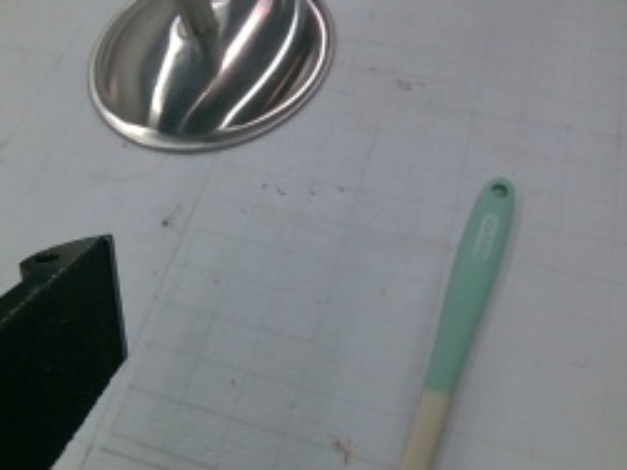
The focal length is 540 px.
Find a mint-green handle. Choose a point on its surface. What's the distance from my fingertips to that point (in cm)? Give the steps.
Where the fingertips would meet: pixel (373, 263), depth ~ 11.4 cm
Mint-green handle: pixel (480, 253), depth ~ 24.5 cm
Forward = object depth - fingertip depth = 24.5 - 11.4 = 13.1 cm
Right of the fingertips ~ 6.0 cm
Down from the fingertips ~ 0.4 cm
Distance = sqrt(forward**2 + right**2 + down**2) = sqrt(13.1**2 + 6.0**2 + 0.4**2) = 14.4 cm
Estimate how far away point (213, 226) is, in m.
0.268
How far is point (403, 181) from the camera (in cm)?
27.0
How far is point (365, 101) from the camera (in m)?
0.295
